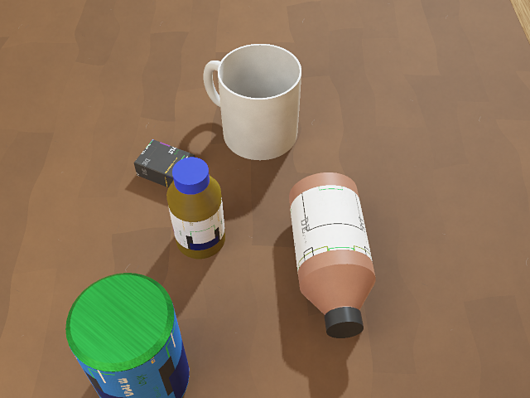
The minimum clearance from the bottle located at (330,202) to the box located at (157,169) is 113 millimetres.
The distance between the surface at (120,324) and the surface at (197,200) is 138 millimetres.
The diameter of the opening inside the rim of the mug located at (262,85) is 79 millimetres.
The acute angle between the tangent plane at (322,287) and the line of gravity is 38°.
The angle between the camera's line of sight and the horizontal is 52°.
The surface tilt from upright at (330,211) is 88°.
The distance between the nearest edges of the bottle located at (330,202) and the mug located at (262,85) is 77 millimetres.
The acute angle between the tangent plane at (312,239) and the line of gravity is 53°.
